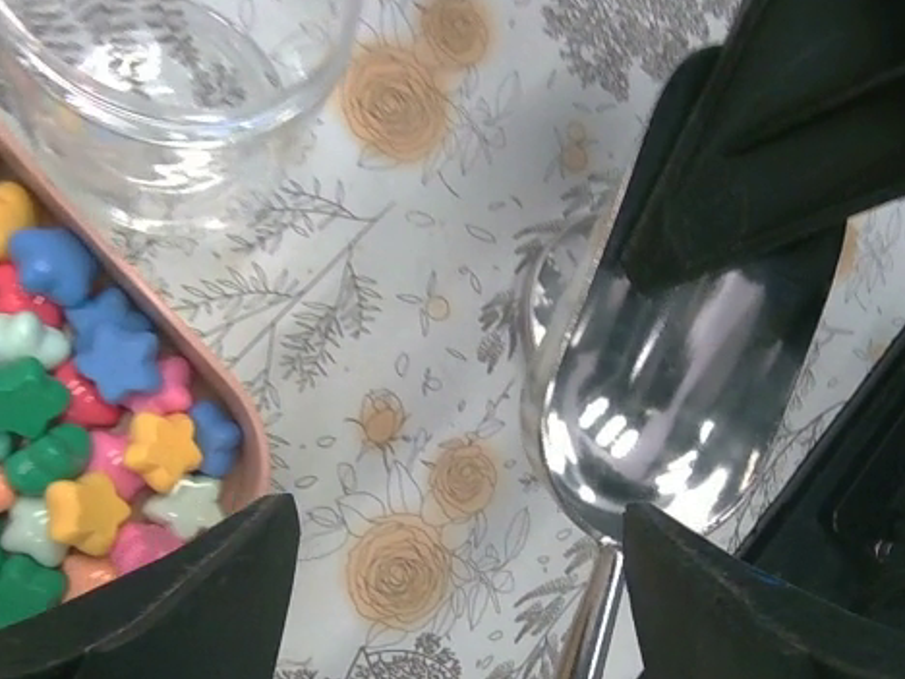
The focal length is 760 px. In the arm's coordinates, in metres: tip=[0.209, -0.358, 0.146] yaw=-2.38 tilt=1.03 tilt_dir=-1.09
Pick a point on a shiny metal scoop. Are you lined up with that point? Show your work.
Shiny metal scoop: at (654, 395)
Spot straight below the gripper: (309, 509)
Error right in the picture ≈ 0.054 m
Error up in the picture ≈ 0.028 m
Picture right, in the arm's axes = (cos(yaw), sin(yaw)) = (cos(-2.38), sin(-2.38)) = (-0.724, -0.690)
Picture up, in the arm's axes = (-sin(yaw), cos(yaw)) = (0.690, -0.724)
Move = error right × picture right + error up × picture up = 0.054 × (-0.724, -0.690) + 0.028 × (0.690, -0.724) = (-0.020, -0.058) m
New position = tip + move = (0.209, -0.358) + (-0.020, -0.058) = (0.189, -0.416) m
Length of the move = √((-0.020)² + (-0.058)²) = 0.061 m
Lined up (within 0.02 m)? 0.061 ≥ 0.02, so no
